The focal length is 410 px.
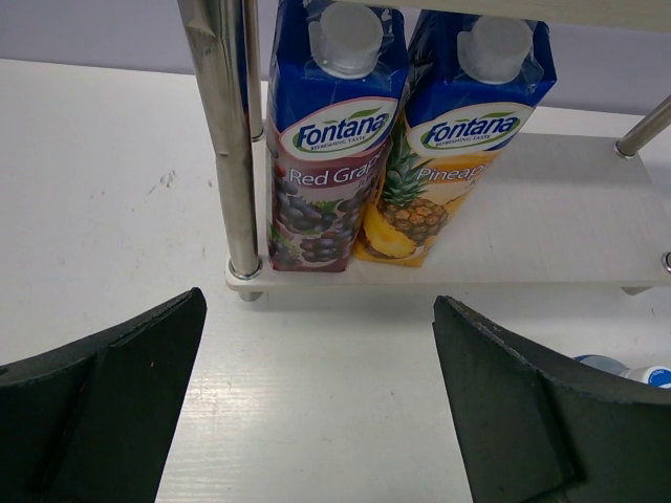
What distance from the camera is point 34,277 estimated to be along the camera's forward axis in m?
0.41

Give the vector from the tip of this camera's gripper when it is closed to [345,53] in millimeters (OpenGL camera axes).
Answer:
(11, 108, -35)

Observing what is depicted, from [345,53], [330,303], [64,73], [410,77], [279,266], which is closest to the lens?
[345,53]

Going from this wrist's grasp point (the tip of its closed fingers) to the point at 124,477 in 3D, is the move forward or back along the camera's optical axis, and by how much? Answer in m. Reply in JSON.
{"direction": "back", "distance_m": 0.055}

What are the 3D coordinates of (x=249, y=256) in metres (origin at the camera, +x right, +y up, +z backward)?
(-0.071, -0.002, -0.343)

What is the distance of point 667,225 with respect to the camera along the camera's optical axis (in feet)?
1.53

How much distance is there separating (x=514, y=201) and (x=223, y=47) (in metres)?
0.38

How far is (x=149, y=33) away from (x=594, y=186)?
572mm

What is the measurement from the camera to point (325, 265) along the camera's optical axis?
36.4cm

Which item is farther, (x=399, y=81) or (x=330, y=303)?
(x=330, y=303)

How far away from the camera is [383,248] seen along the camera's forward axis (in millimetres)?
362

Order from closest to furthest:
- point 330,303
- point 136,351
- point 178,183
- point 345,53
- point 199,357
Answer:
1. point 136,351
2. point 345,53
3. point 199,357
4. point 330,303
5. point 178,183

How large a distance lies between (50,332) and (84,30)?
368mm

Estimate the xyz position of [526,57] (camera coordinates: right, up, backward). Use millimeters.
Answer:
(98, 100, -206)

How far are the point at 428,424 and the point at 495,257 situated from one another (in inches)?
7.13

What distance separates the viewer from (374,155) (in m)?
0.24

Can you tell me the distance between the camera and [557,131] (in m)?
0.60

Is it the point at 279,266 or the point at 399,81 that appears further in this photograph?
the point at 279,266

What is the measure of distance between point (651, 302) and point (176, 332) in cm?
57.5

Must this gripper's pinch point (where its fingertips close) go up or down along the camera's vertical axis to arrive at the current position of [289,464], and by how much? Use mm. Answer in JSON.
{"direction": "down", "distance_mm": 174}

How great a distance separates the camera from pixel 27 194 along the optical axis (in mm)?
452

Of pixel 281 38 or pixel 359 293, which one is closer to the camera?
pixel 281 38

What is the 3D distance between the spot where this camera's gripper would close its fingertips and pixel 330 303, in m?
0.30

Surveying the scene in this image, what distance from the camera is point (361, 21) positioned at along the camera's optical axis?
0.607 feet

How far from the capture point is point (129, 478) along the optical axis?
97 mm

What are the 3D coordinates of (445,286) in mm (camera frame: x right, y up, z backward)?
(110, -32, -405)

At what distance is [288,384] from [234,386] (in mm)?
52
